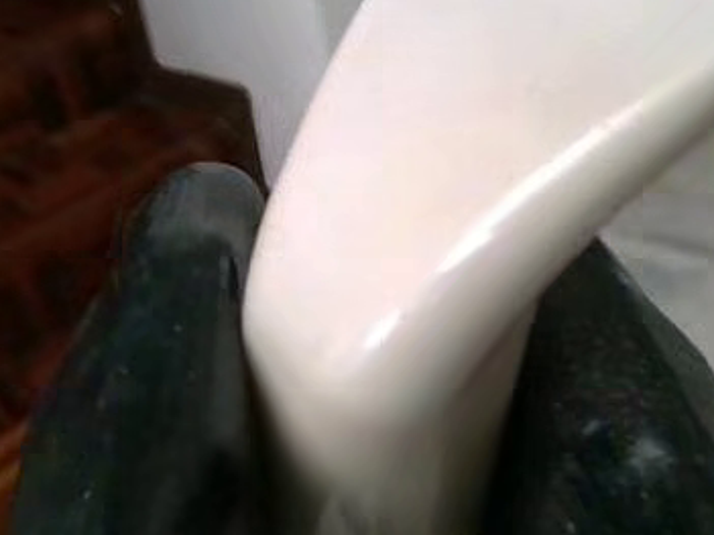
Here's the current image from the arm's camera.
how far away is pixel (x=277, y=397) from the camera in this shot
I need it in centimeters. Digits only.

6.1

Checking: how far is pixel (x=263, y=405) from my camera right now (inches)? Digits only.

2.5

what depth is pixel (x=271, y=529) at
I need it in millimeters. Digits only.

69

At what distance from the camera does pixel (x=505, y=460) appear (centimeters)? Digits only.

6.6

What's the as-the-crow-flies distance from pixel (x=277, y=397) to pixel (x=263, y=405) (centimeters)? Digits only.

0.2

